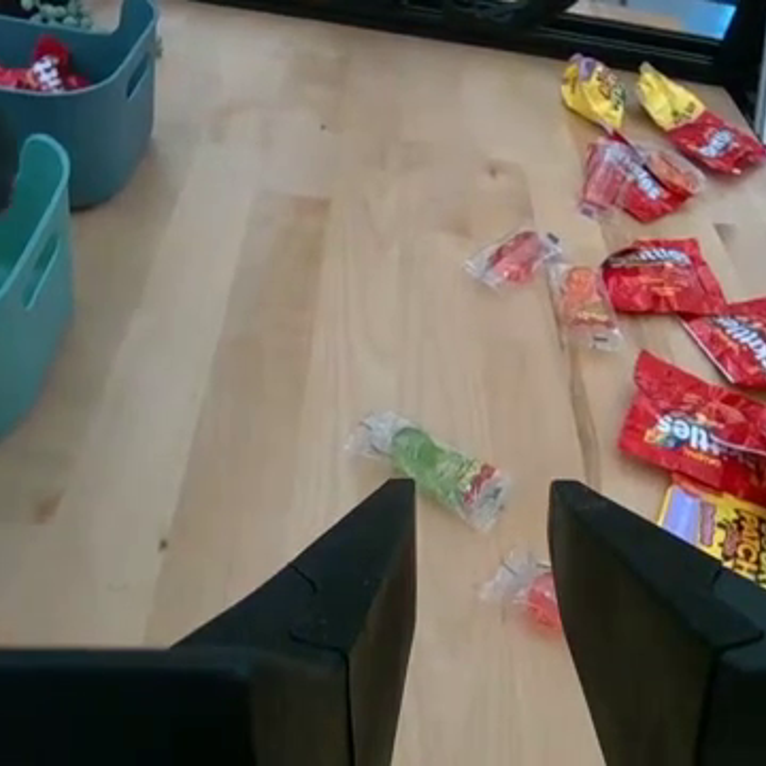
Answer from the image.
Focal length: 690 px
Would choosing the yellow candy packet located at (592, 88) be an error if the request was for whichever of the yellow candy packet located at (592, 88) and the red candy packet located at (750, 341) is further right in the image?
Yes.

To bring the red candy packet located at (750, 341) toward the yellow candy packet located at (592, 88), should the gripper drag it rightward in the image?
No.

